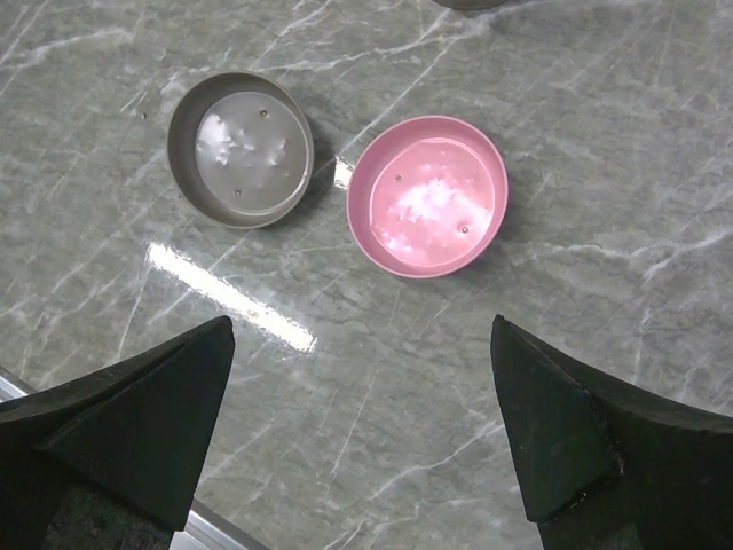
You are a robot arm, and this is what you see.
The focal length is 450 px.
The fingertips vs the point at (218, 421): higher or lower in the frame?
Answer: higher
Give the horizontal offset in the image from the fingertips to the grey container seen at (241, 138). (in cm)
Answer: 10.0 to the left
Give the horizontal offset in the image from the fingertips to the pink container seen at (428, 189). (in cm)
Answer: 4.3 to the right
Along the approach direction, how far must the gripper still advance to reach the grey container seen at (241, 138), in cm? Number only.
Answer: 21.9
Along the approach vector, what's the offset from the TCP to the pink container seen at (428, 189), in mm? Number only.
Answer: 174
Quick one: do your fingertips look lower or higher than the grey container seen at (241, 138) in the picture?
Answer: lower
